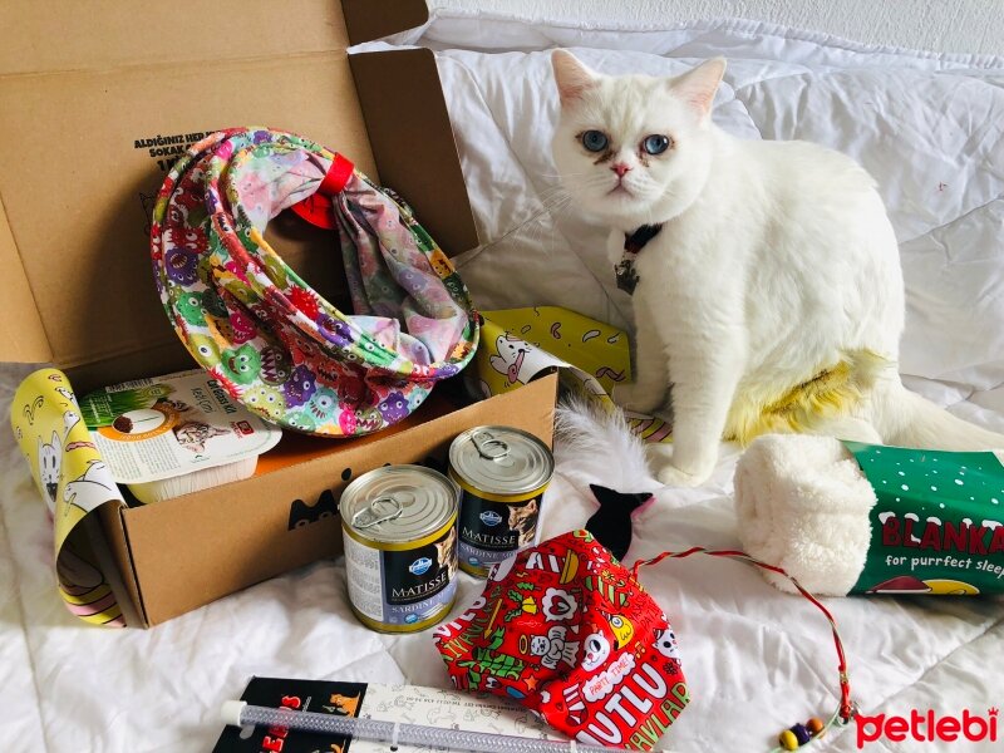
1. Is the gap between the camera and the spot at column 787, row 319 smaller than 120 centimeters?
yes
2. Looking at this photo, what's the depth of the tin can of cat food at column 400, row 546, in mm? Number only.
553
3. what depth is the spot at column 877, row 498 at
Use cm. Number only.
59.1
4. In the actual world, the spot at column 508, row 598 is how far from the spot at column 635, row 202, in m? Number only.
0.289
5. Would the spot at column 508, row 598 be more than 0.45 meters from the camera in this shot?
yes
